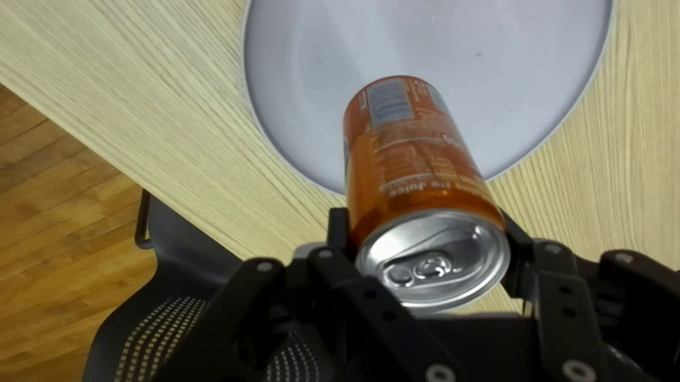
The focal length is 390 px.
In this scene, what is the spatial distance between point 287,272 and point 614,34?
320mm

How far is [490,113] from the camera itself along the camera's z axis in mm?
329

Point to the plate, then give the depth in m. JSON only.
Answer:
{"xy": [510, 90], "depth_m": 0.316}

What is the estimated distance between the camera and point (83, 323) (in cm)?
172.6

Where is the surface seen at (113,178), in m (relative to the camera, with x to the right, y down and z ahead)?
(-0.718, -0.044, 1.227)

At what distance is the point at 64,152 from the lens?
45.18 inches

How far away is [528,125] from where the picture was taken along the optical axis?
1.108ft

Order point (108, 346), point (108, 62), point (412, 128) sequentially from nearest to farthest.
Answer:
point (412, 128)
point (108, 62)
point (108, 346)

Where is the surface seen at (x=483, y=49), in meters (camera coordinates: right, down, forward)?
(0.105, -0.107, 0.290)

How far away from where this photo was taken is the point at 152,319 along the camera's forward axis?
72.1 centimetres

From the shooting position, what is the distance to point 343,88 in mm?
299

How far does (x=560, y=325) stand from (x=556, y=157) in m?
0.336

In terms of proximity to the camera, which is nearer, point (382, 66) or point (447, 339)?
point (447, 339)

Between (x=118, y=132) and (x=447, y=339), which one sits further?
(x=118, y=132)

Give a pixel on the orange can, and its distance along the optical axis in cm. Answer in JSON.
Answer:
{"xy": [415, 153], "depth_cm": 13.6}

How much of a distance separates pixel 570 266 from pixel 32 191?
1528 mm

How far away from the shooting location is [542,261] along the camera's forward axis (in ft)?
0.392

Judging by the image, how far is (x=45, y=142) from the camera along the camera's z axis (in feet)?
3.687

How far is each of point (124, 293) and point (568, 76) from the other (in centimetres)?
177.2
